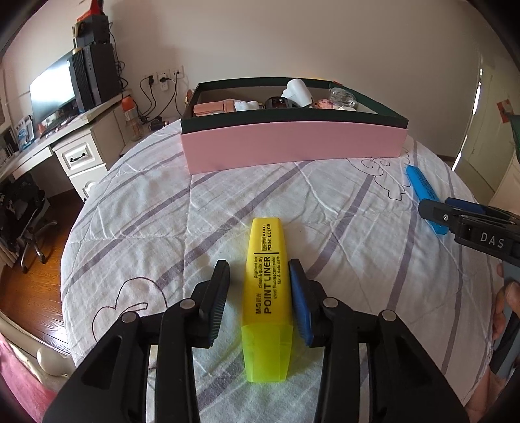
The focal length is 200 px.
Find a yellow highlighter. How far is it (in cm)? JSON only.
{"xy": [266, 293], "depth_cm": 9.1}
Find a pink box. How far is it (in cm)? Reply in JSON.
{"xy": [292, 143], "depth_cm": 19.3}
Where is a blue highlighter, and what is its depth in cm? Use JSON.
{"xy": [422, 186], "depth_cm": 16.0}
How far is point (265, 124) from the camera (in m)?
0.174
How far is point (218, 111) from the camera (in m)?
0.217
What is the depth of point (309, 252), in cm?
12.8
